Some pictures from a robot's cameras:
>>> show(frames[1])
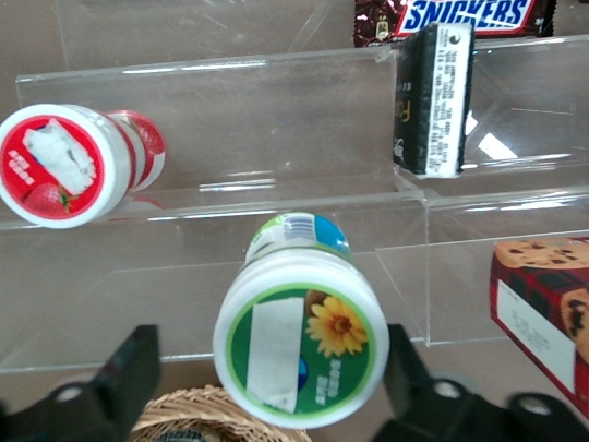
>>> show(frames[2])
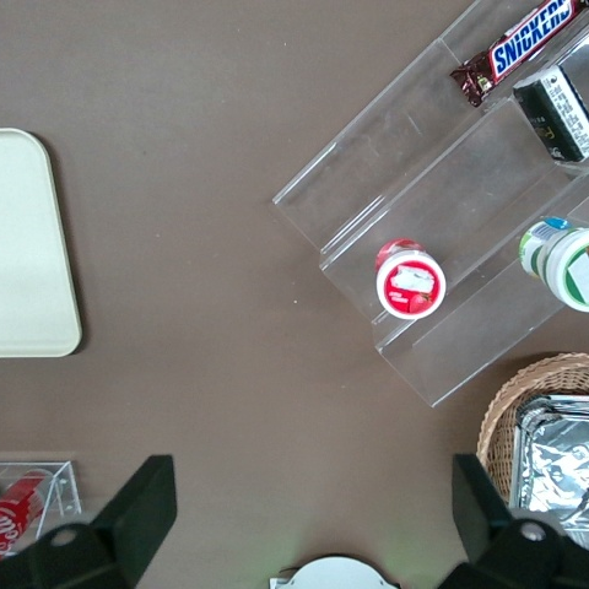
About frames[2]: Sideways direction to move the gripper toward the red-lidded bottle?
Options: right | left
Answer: right
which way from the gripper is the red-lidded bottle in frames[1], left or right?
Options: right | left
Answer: left
